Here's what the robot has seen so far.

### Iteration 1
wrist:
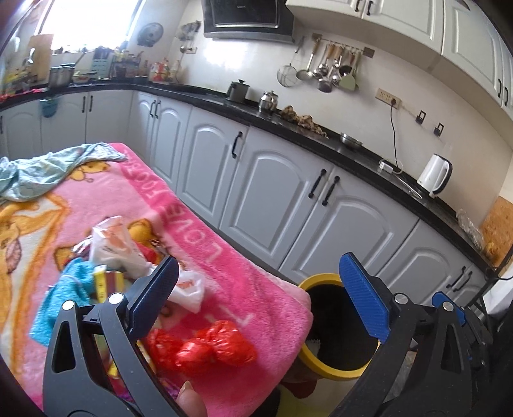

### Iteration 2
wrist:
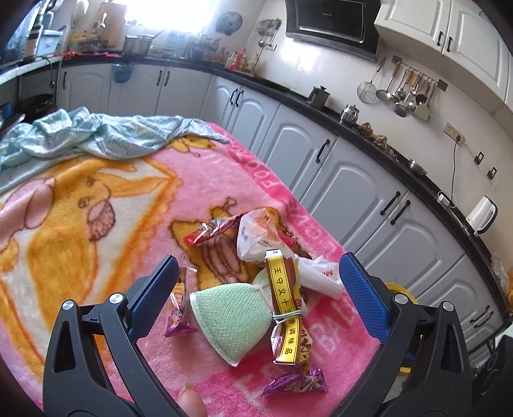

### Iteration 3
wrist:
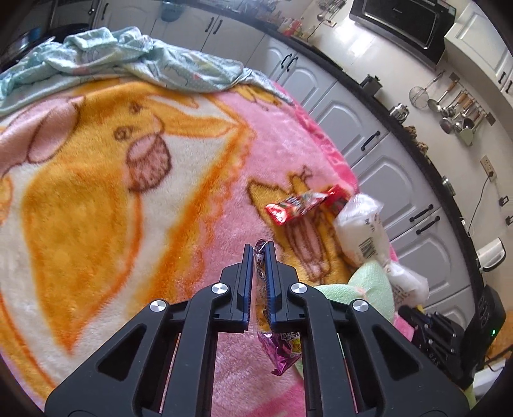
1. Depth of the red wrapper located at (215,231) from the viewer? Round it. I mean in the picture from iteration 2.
Around 27 centimeters
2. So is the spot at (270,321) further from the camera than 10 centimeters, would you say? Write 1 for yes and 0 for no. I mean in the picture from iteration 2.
1
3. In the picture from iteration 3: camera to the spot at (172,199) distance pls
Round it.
Around 16 centimeters
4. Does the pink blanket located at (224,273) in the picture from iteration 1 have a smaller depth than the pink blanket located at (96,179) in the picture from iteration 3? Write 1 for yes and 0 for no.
0
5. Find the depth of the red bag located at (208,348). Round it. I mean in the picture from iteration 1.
Around 16 centimeters
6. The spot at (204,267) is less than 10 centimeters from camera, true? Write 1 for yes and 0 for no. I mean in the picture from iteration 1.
0
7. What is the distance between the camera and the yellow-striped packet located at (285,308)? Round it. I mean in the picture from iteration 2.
Around 18 centimeters
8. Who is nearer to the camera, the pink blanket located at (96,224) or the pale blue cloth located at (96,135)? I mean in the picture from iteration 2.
The pink blanket
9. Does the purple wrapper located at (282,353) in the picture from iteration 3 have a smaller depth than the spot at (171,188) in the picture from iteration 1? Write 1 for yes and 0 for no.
1
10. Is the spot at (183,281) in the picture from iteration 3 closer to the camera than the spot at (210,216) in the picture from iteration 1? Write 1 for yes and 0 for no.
1
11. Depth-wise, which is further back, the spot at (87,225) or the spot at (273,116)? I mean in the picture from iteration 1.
The spot at (273,116)
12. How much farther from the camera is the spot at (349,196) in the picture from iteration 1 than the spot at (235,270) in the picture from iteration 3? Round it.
58 centimeters
